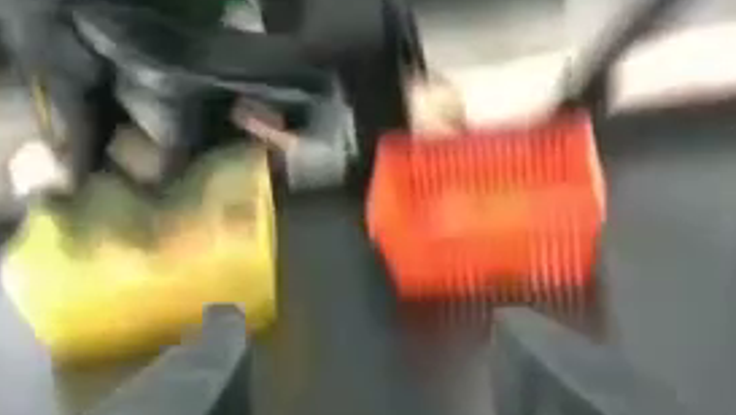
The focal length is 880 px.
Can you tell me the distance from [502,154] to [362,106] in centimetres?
13.3

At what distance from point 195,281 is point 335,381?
12.3 centimetres

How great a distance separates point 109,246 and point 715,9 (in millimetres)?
517

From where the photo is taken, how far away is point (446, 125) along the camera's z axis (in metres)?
0.760

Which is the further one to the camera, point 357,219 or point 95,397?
point 357,219

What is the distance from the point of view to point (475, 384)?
1.696 ft

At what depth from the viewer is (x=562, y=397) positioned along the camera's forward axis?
83 mm

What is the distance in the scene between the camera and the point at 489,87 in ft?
2.672

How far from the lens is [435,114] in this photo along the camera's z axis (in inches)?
29.97

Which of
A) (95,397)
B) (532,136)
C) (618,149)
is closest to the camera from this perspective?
(95,397)

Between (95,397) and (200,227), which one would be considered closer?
(95,397)

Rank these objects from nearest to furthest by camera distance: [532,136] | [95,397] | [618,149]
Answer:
[95,397], [532,136], [618,149]

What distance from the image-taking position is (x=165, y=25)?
17.07 inches

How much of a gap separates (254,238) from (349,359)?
106 millimetres

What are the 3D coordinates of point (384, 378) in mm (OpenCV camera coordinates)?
(9, 103, 534)

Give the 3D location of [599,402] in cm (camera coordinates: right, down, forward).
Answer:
(2.0, 1.7, 7.9)

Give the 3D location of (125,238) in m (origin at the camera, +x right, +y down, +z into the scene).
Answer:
(-0.196, 0.025, 0.692)

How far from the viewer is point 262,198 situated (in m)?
0.647

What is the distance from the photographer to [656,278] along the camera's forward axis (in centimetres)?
57.9

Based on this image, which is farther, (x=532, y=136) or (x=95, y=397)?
(x=532, y=136)

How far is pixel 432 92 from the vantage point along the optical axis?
76.4 centimetres

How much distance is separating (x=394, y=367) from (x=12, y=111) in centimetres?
377.7

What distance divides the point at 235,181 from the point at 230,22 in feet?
0.827
